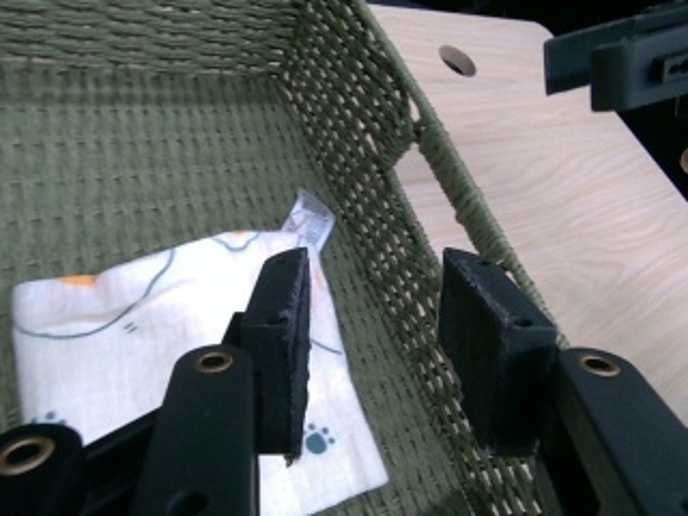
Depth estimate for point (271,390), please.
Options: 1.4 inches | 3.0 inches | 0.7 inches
3.0 inches
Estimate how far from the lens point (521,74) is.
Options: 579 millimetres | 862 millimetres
579 millimetres
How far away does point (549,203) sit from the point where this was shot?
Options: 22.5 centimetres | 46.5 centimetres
46.5 centimetres
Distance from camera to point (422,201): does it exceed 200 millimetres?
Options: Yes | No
Yes
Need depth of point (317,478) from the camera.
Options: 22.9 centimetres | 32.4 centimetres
22.9 centimetres
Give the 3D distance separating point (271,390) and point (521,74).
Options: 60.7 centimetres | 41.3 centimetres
60.7 centimetres
